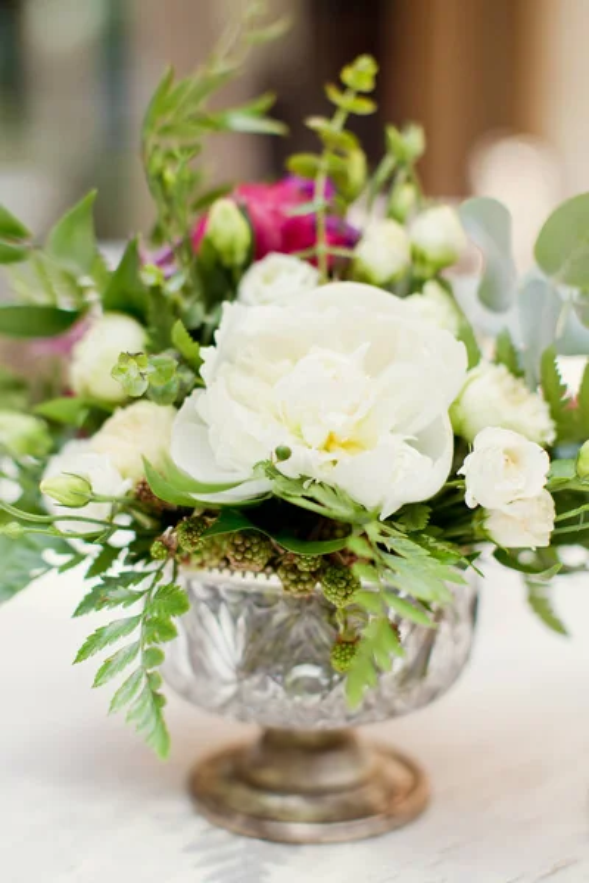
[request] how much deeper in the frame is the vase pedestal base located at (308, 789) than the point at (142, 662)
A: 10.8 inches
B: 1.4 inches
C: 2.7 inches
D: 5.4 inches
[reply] D: 5.4 inches
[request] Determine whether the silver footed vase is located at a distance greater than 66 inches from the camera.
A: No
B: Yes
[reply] A: No
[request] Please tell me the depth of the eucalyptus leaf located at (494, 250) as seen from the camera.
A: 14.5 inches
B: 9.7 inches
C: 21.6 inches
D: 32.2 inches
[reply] D: 32.2 inches
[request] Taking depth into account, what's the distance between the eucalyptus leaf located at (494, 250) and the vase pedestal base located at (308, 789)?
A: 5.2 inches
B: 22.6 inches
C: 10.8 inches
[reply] C: 10.8 inches
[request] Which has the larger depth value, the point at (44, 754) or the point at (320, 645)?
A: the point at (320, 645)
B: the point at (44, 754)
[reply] B: the point at (44, 754)
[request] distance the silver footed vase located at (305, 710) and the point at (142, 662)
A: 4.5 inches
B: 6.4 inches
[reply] A: 4.5 inches
